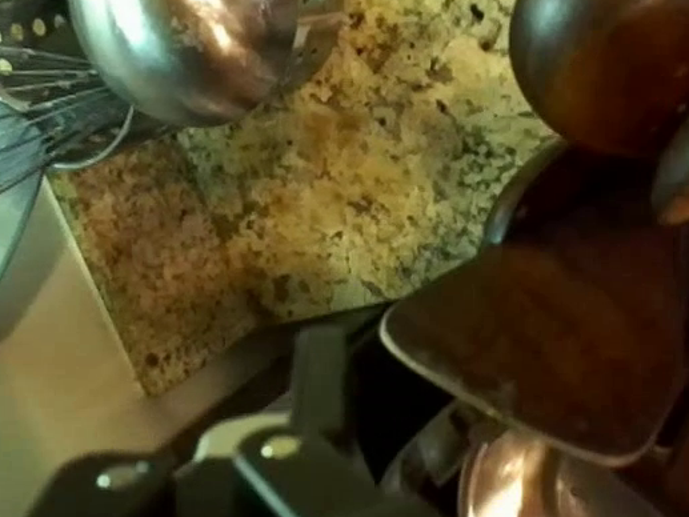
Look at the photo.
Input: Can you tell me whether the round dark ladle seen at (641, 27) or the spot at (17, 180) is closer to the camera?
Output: the round dark ladle seen at (641, 27)
